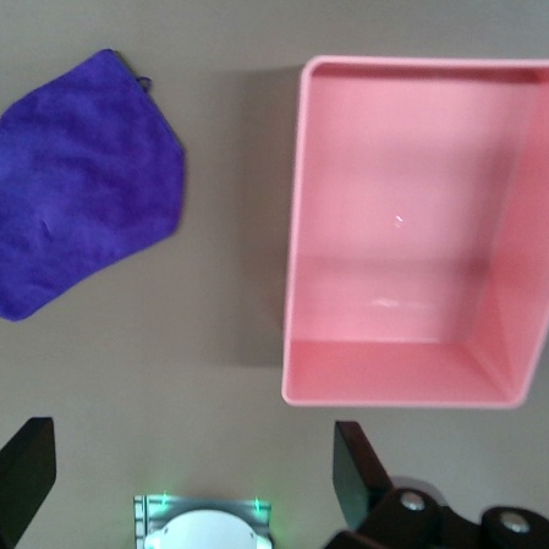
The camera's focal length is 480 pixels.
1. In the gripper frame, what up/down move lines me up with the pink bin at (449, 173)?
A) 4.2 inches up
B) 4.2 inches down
A)
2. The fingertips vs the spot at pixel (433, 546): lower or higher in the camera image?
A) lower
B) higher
B)
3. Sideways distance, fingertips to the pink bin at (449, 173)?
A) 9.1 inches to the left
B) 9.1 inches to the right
B)
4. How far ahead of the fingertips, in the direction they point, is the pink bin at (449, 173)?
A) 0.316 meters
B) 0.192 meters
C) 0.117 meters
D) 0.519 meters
A)
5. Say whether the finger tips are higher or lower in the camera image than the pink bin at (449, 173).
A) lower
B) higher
A)
